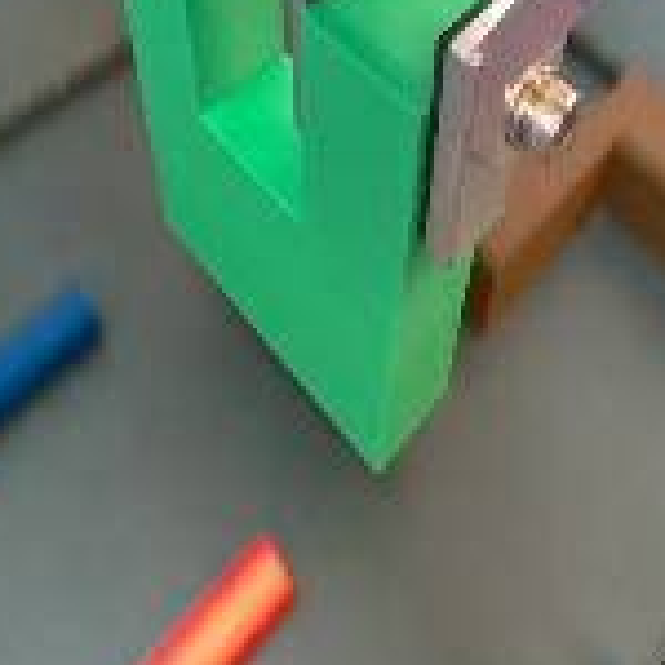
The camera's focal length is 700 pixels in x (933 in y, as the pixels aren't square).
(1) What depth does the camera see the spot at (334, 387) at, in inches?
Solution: 8.1 inches
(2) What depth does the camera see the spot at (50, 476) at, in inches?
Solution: 8.9 inches
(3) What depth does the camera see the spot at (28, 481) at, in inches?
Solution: 8.8 inches
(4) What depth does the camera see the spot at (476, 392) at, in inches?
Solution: 9.4 inches
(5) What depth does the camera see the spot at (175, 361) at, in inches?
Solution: 9.6 inches
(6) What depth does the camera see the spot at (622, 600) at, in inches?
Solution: 8.2 inches
